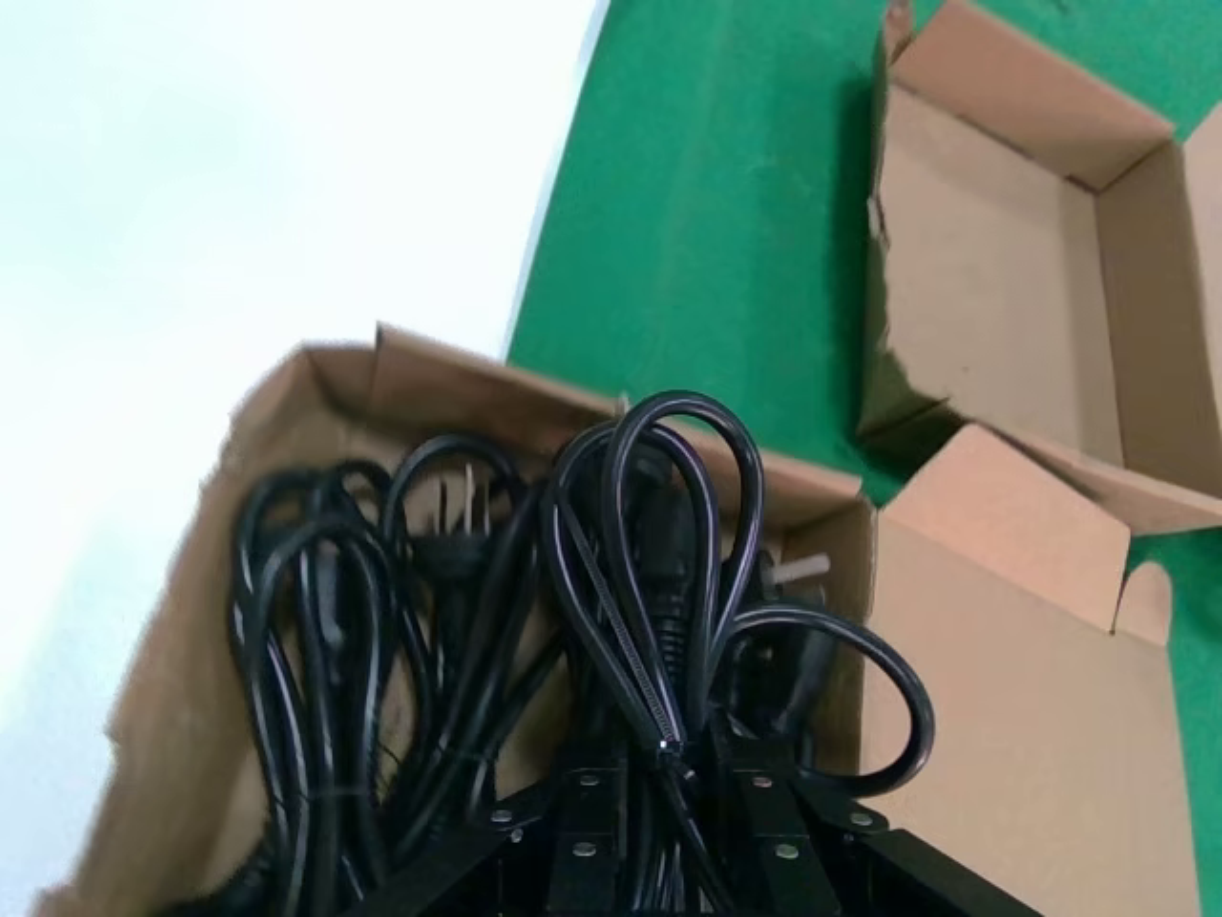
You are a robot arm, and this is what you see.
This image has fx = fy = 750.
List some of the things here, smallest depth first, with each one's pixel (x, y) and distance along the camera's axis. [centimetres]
1. brown cardboard box: [184, 801]; 20.3 cm
2. white sheet: [193, 191]; 27.6 cm
3. brown cardboard box: [1054, 772]; 30.8 cm
4. brown cardboard box: [1041, 277]; 43.7 cm

